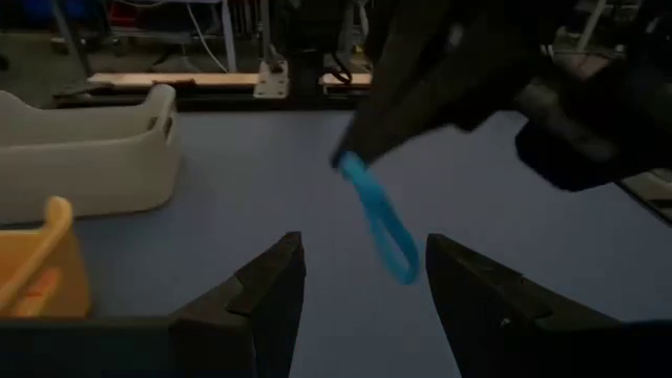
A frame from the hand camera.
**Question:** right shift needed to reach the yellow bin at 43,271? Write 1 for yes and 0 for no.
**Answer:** 0

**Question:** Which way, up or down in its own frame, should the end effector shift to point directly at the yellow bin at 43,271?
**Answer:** Go down.

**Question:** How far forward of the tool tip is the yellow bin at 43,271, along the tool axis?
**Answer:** It's 0.062 meters.

